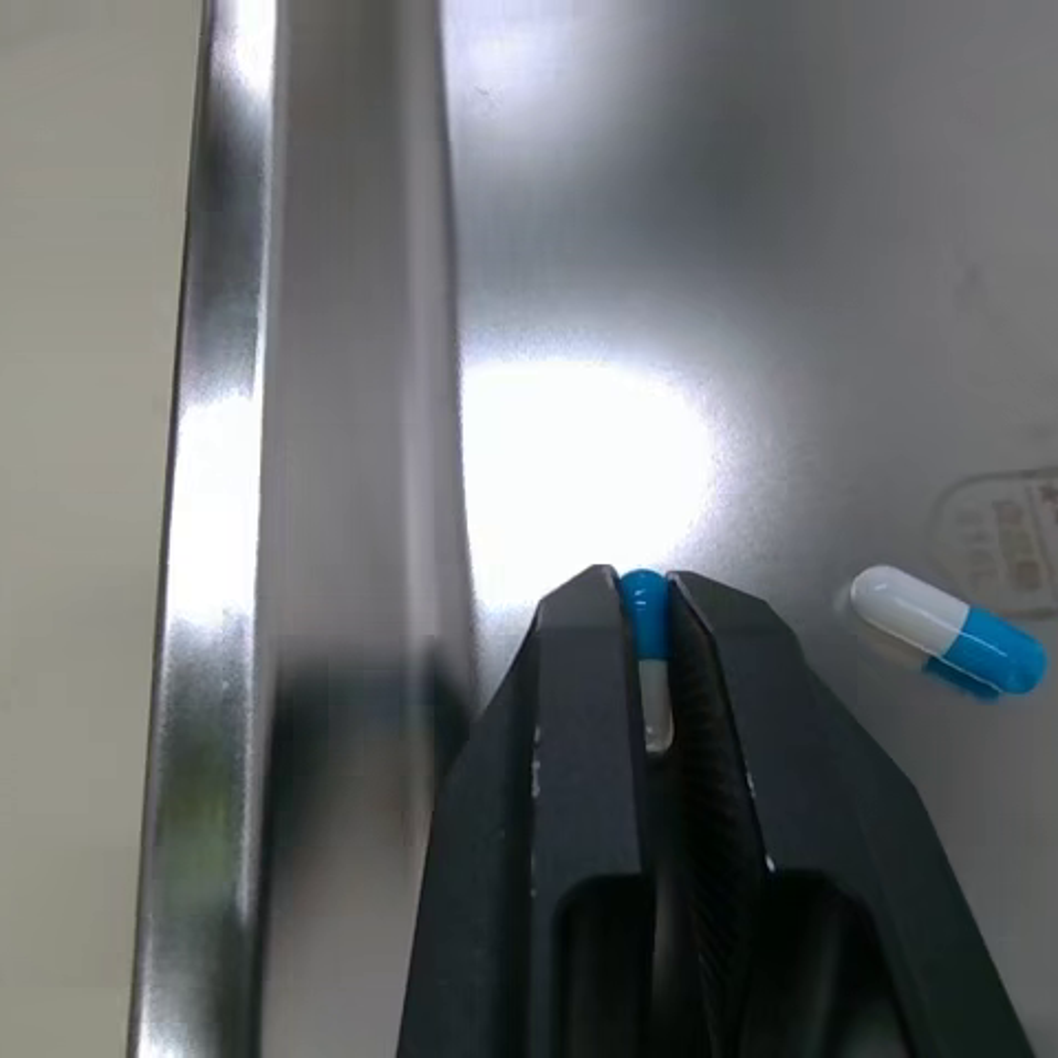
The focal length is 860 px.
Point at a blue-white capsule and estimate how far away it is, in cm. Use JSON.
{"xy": [907, 607], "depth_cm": 10.2}
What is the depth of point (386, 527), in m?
0.11
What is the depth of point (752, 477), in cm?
11.3
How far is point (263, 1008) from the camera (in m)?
0.07
